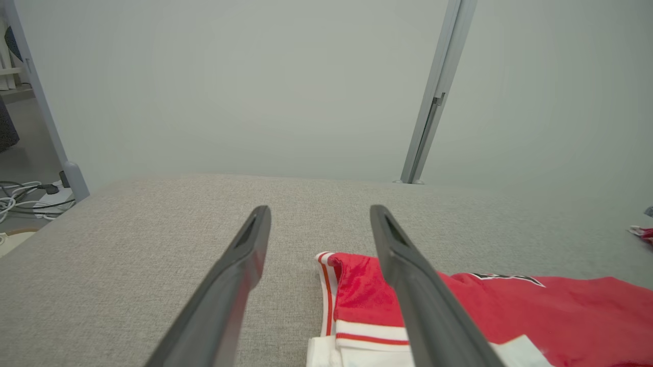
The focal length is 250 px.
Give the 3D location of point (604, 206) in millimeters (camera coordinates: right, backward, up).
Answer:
(575, -491, -26)

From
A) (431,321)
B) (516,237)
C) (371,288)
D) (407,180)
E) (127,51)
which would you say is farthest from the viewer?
(407,180)

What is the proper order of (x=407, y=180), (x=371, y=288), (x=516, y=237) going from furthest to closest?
(x=407, y=180) > (x=516, y=237) > (x=371, y=288)

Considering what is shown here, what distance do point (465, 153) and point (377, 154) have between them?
0.28 metres

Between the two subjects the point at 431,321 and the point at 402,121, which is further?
the point at 402,121

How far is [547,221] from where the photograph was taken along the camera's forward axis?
0.38 metres

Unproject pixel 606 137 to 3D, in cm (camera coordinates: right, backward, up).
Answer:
(89.8, -75.9, 18.4)

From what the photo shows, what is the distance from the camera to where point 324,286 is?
22.9 centimetres

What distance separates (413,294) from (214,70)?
694mm

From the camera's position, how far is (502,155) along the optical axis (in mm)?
774

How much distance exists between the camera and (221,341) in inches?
2.33

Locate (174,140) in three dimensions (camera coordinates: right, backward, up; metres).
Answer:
(-0.418, -0.672, 0.147)

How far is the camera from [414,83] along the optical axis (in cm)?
65.2

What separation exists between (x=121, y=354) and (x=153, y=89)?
2.121ft

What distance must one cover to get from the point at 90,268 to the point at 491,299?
0.37 meters

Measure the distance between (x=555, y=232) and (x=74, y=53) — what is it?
1.02 metres

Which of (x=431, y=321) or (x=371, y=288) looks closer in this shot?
(x=431, y=321)

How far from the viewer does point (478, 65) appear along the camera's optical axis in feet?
2.11

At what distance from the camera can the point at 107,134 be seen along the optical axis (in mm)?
649

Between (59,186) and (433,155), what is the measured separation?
1459mm

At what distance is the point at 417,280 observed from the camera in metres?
0.07

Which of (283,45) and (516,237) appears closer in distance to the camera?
(516,237)

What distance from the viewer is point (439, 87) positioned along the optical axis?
2.186 feet
